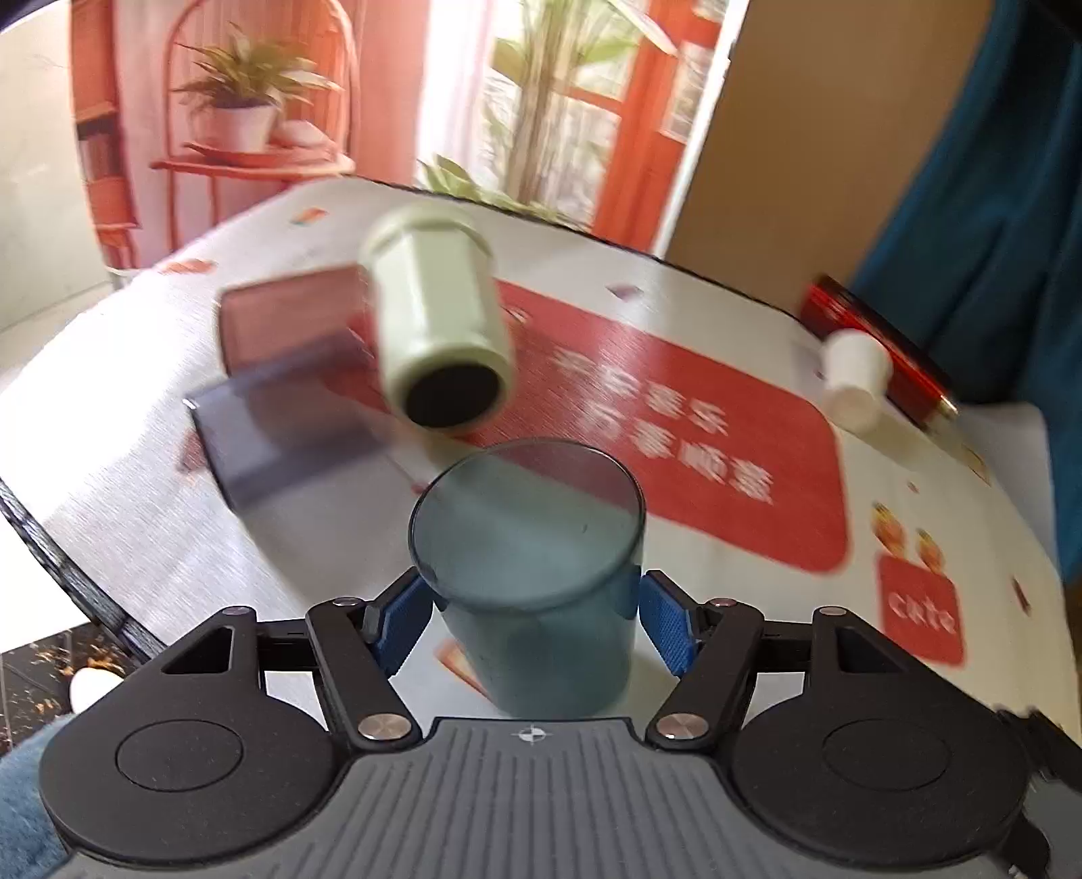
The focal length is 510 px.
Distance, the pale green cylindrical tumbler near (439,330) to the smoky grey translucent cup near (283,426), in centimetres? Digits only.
9.0
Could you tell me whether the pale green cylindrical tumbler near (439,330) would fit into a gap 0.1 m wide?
yes
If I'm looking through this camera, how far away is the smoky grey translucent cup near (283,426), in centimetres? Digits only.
21.7
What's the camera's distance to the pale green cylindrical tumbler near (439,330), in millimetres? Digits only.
243
